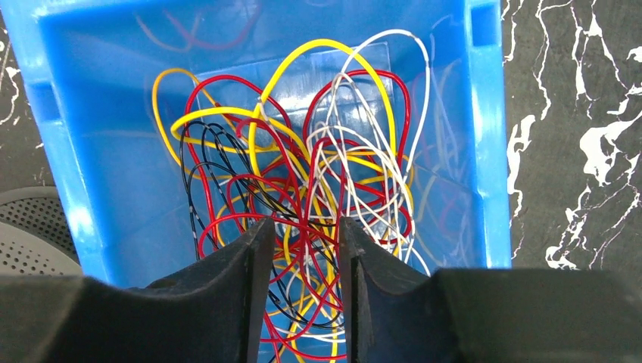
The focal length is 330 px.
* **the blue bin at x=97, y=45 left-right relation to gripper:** left
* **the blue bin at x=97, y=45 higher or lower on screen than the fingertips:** higher
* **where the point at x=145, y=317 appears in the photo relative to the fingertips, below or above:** below
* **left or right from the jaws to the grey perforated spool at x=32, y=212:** left
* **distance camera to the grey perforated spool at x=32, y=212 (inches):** 9.1
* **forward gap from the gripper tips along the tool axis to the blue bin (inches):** 1.4
